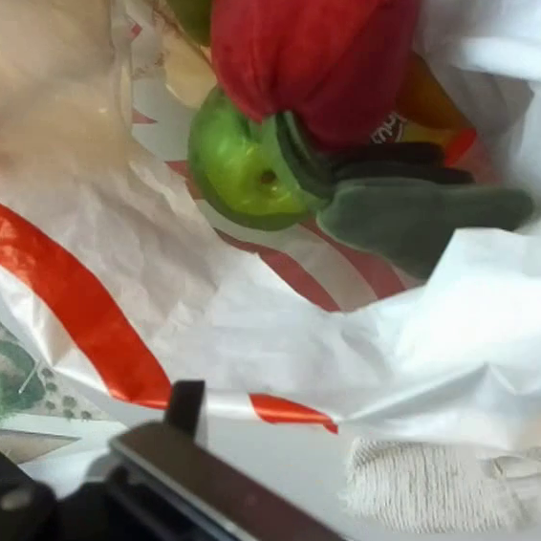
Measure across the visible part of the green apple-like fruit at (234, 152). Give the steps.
Real size ≈ 7.1 cm
Edge pixels: (210, 93), (267, 230)
Size in pixels = √((267 - 210)² + (230 - 93)²) = 148 px
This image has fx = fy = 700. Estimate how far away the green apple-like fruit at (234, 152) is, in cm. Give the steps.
Distance = focal length · real size / size in pixels = 700 · 7.1 / 148 = 33.6 cm
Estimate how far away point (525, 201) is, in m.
0.27
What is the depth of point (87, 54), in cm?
30.8
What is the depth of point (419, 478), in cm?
54.5
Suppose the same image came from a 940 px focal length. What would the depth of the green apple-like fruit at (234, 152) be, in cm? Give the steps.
Distance = focal length · real size / size in pixels = 940 · 7.1 / 148 = 45.1 cm
